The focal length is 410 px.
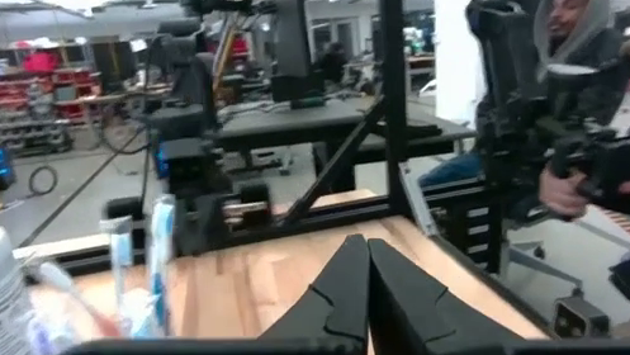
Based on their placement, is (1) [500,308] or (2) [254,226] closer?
(1) [500,308]

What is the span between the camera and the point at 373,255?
3.67 inches

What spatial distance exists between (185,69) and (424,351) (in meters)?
0.637

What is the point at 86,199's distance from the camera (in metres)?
3.392

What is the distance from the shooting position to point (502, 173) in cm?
84.2

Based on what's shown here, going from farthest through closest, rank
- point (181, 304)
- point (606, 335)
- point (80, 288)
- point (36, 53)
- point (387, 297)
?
point (36, 53), point (80, 288), point (181, 304), point (606, 335), point (387, 297)

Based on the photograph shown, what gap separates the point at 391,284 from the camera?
0.078m

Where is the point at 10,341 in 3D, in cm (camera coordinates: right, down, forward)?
(-24.3, 13.1, 33.1)

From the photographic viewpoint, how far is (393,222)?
0.708 m

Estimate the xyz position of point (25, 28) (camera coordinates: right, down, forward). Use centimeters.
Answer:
(-295.2, -152.1, 426.5)

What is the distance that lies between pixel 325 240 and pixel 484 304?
0.895 feet

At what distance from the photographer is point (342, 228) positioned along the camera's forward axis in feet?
2.327

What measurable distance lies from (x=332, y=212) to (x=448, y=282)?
28.9cm

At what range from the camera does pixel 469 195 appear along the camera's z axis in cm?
82.5

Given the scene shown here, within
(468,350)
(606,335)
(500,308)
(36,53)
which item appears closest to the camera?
(468,350)

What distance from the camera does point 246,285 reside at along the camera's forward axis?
573 mm

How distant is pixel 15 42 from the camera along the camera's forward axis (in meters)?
4.276

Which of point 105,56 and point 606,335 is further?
point 105,56

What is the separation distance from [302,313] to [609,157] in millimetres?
537

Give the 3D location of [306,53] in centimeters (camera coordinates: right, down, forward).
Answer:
(-2.3, -33.0, 110.3)

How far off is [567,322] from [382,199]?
41.0 centimetres

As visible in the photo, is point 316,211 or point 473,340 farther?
point 316,211

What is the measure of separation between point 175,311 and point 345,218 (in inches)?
12.72
